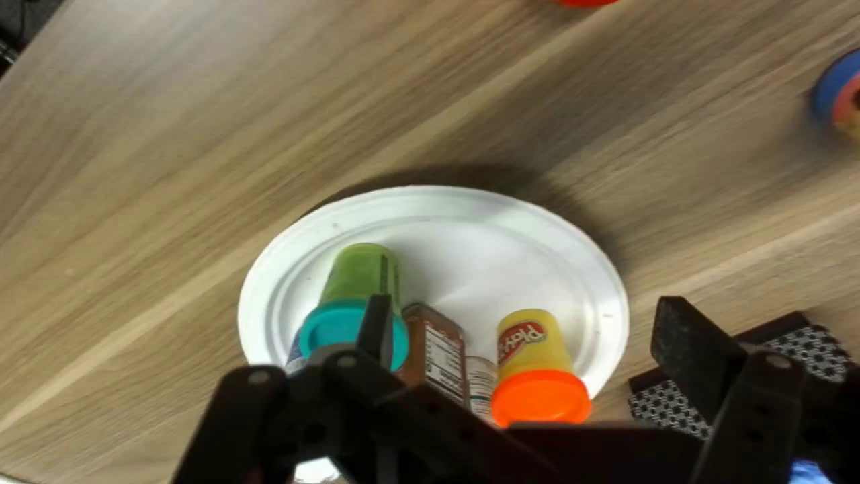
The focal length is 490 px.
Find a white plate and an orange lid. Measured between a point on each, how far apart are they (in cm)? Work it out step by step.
White plate: at (497, 257), depth ≈ 26.3 cm
Orange lid: at (541, 395), depth ≈ 25.3 cm
Difference in the image plane ≈ 7.4 cm
Depth difference = 26.3 - 25.3 = 1.0 cm
Distance = sqrt(difference in the image plane^2 + depth difference^2) = sqrt(7.4^2 + 1.0^2) = 7.5 cm
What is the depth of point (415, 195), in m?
0.218
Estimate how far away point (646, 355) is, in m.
0.316
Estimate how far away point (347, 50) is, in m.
0.201
